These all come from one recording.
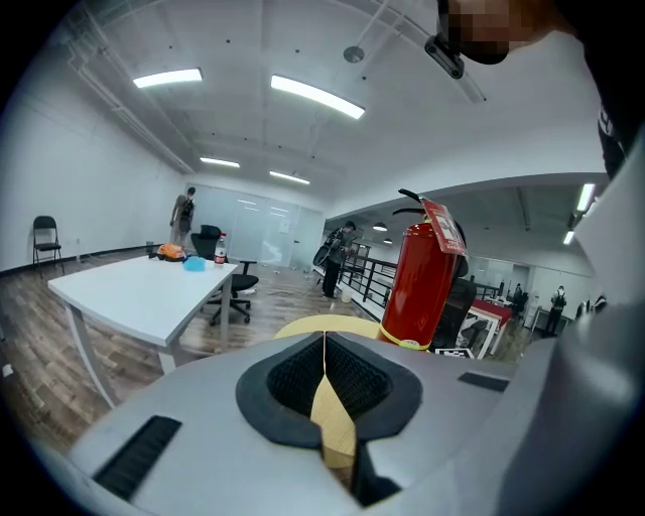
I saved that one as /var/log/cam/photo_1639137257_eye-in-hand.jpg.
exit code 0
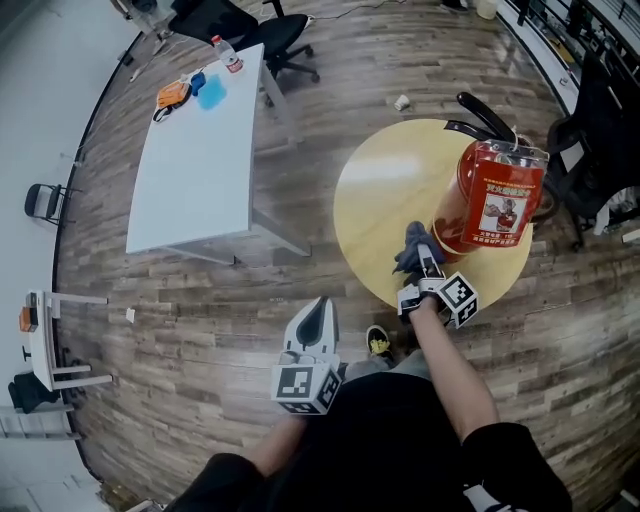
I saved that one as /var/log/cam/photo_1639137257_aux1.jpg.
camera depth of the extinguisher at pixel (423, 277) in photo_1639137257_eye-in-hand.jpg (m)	0.28
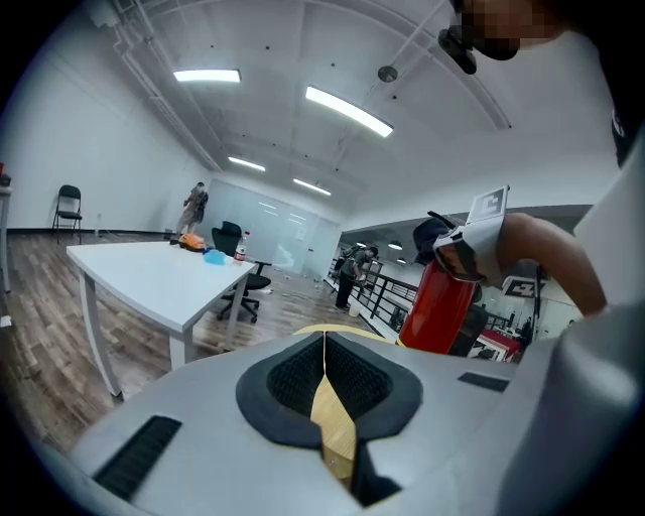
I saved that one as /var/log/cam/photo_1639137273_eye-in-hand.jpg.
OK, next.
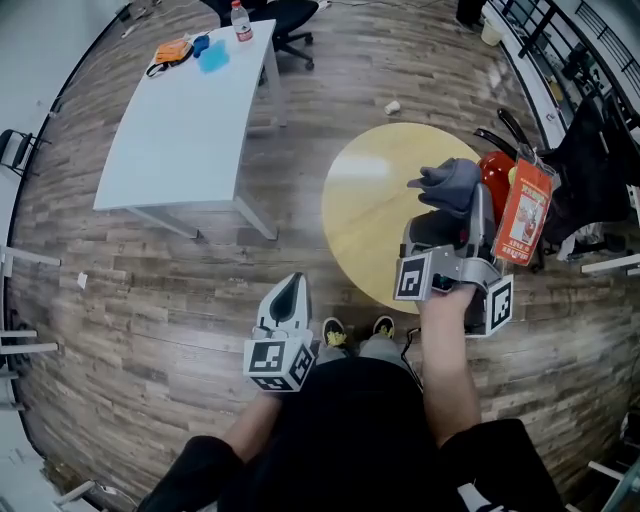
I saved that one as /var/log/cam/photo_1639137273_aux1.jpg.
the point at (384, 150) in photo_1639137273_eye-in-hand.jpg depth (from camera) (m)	3.03
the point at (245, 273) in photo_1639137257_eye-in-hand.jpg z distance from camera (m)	1.95
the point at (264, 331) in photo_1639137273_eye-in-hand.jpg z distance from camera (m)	1.56
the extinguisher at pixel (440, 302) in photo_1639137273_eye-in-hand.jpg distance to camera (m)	0.28
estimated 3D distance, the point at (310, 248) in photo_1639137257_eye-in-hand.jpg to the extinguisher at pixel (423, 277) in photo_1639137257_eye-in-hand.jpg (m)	5.61
